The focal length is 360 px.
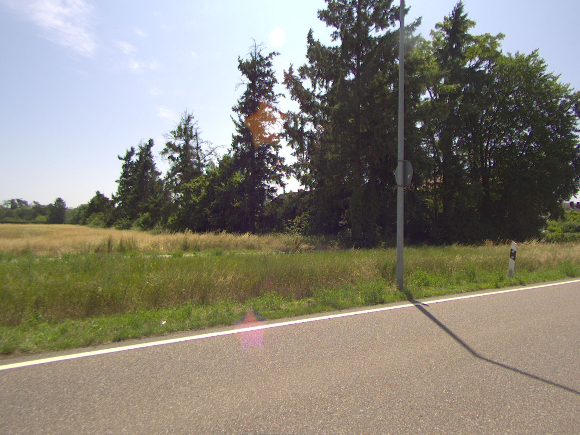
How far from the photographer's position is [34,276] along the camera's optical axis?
658cm

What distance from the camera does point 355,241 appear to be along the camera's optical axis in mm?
25434

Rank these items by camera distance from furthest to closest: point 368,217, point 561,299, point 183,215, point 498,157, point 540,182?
1. point 183,215
2. point 498,157
3. point 540,182
4. point 368,217
5. point 561,299

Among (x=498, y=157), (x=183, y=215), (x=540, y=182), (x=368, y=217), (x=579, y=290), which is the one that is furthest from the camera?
(x=183, y=215)

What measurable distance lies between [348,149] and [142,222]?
4789 centimetres

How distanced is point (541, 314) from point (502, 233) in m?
33.5

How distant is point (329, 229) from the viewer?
120ft

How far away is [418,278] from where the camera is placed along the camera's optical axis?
886 centimetres

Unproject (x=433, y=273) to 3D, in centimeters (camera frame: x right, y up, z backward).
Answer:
(374, -141, -954)

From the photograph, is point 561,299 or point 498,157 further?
point 498,157

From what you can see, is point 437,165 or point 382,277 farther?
point 437,165

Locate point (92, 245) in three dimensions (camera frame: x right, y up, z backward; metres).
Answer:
(-9.87, -1.32, -17.32)

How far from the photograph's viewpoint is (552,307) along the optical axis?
272 inches

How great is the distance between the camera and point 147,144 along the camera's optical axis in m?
74.8

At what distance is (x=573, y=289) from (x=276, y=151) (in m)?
37.4

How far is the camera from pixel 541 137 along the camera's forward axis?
102 feet

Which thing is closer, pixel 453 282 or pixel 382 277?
pixel 382 277

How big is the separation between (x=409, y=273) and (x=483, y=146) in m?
29.2

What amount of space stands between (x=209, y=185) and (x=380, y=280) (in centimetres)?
3436

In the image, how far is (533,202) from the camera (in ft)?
102

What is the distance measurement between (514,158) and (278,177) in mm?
24050

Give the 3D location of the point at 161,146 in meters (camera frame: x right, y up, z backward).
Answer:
(-20.84, 11.03, -56.73)

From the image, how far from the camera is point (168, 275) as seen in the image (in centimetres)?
694
